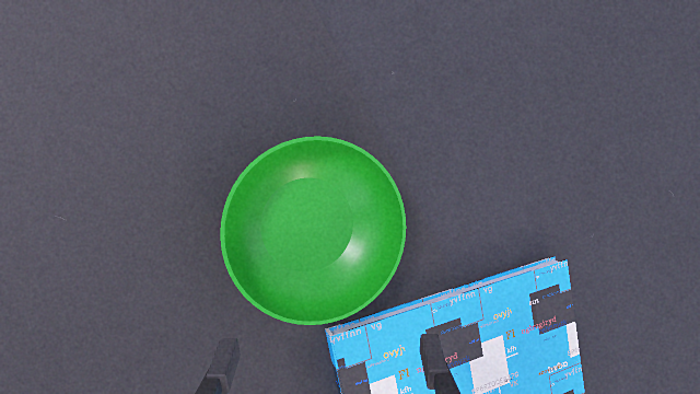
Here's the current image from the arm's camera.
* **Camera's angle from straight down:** 18°
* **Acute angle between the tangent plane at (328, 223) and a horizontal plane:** 0°
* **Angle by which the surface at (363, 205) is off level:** 34°
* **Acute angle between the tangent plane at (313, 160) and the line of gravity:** 51°
